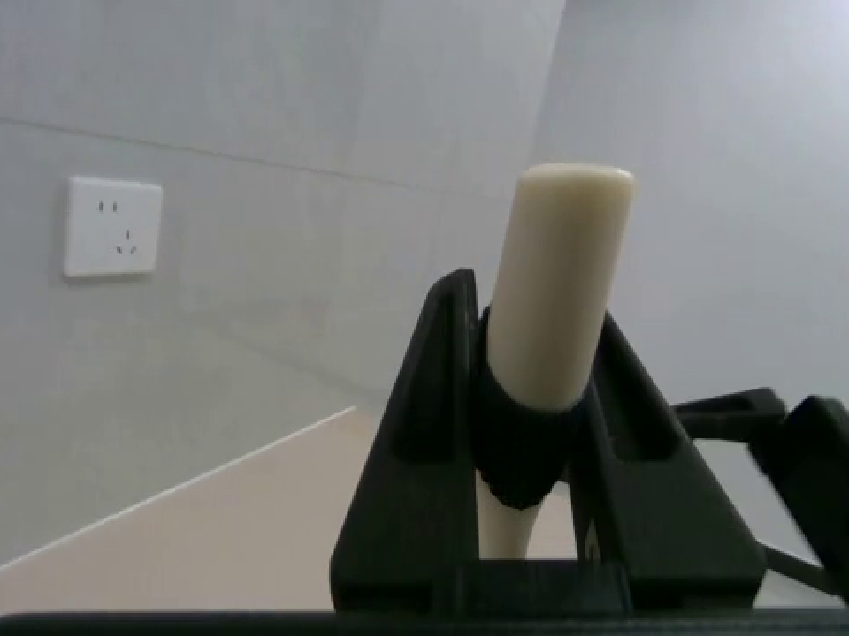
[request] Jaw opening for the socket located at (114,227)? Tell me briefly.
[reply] Probably around 0.087 m.
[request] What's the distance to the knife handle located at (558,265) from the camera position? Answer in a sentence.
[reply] The depth is 0.068 m.
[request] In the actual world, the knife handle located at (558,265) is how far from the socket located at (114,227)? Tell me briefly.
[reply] approx 0.577 m
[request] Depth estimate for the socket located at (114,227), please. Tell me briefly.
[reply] Around 0.528 m.
